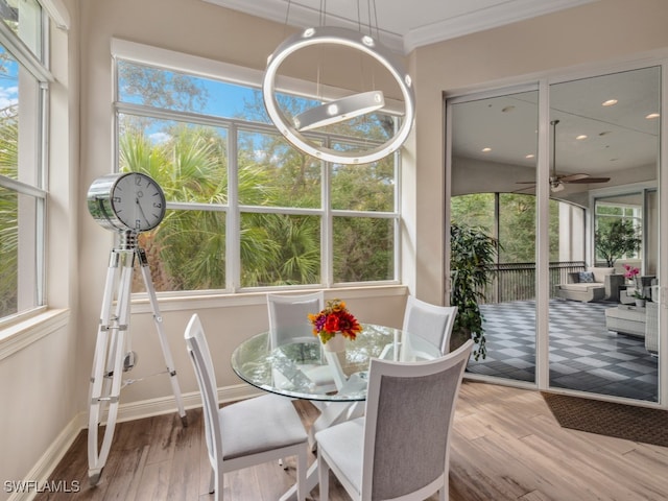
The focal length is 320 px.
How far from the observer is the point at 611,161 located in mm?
2883

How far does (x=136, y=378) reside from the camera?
2541 millimetres

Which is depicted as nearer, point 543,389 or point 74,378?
point 74,378

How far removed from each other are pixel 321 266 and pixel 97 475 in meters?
2.21

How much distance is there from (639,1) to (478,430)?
3.59 metres

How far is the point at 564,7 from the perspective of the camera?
9.15ft

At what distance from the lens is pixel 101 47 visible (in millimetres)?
2422

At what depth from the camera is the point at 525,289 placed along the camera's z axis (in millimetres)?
3158

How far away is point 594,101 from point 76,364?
478 cm

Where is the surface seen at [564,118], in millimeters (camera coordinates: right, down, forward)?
(2120, -1216, 2973)

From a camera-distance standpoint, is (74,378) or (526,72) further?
(526,72)

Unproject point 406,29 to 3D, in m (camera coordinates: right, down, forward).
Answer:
(0.72, -2.20, 3.22)

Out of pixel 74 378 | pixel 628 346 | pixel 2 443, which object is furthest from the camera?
pixel 628 346

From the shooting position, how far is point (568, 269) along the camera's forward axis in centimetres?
304

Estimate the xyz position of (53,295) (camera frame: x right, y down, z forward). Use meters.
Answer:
(-1.89, 0.31, 2.17)

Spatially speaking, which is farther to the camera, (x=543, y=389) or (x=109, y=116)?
(x=543, y=389)

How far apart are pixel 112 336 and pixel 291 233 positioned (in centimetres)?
164

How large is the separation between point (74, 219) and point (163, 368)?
1.31 meters

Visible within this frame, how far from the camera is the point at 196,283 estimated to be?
9.16 ft

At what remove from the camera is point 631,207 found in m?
2.83

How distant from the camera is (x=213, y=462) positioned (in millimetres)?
1479

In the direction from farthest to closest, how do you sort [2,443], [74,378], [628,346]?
[628,346] → [74,378] → [2,443]

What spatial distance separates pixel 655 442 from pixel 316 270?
285 centimetres
